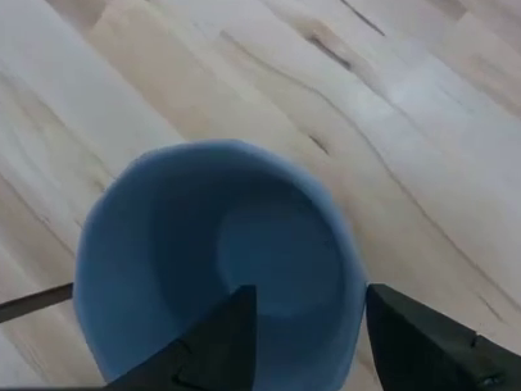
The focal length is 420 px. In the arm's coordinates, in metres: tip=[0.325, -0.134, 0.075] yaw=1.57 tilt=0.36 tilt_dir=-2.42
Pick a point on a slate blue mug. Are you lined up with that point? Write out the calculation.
Slate blue mug: pixel (226, 239)
Spot straight below the gripper: (340, 250)
Gap right in the image ≈ -0.045 m
Gap up in the image ≈ 0.008 m
Image right, in the arm's axes = (cos(yaw), sin(yaw)) = (cos(1.57), sin(1.57)) = (0.001, 1.000)
Image up, in the arm's axes = (-sin(yaw), cos(yaw)) = (-1.000, 0.001)
Move = gap right * image right + gap up * image up = -0.045 * (0.001, 1.000) + 0.008 * (-1.000, 0.001) = (-0.008, -0.045) m
Target = tip + move = (0.325, -0.134) + (-0.008, -0.045) = (0.317, -0.179) m
Distance to move = sqrt((-0.008)^2 + (-0.045)^2) = 0.046 m
Lined up (within 0.02 m)? 0.046 >= 0.02, so no
